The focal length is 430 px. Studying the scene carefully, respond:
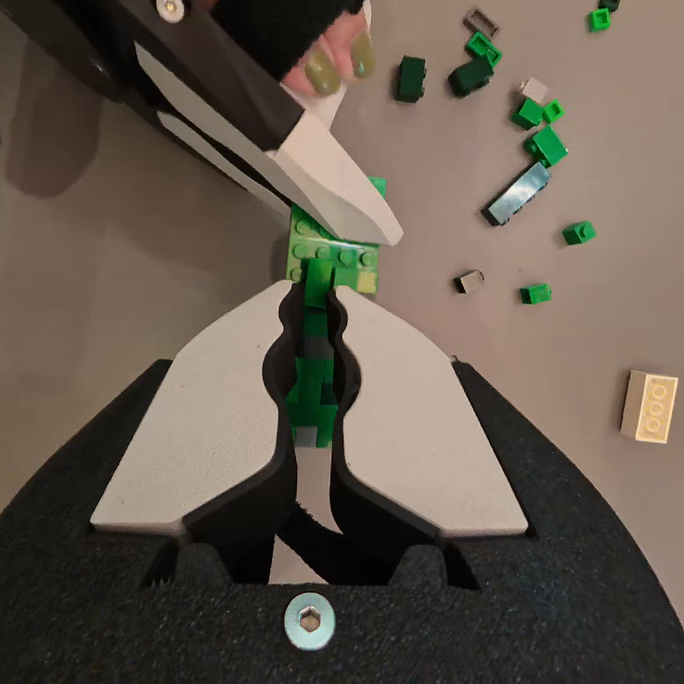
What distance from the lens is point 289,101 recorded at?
0.348 feet

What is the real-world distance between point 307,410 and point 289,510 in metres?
0.076

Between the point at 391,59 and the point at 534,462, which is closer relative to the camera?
the point at 534,462

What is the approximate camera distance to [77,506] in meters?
0.064

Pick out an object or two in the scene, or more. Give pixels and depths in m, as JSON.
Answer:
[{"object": "dark long tile", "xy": [516, 194], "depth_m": 0.201}, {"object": "tan brick", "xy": [650, 411], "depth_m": 0.219}]

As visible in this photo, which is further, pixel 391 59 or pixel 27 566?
pixel 391 59

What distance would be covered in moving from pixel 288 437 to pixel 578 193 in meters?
0.203

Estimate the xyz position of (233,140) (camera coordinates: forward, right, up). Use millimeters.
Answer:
(115, -30, 56)

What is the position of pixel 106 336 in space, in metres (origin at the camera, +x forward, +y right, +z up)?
(0.192, -0.109, 0.003)

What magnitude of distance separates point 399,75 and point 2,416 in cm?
24.0

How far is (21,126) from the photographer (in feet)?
0.577

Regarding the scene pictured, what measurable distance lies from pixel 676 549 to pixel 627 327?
121mm

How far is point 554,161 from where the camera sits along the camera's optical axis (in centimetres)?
20.1

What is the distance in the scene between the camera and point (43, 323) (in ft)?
0.617

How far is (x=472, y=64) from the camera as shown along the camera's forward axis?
0.190m

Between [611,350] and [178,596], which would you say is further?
[611,350]

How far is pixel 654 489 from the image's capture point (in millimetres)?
238

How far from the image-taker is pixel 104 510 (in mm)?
64
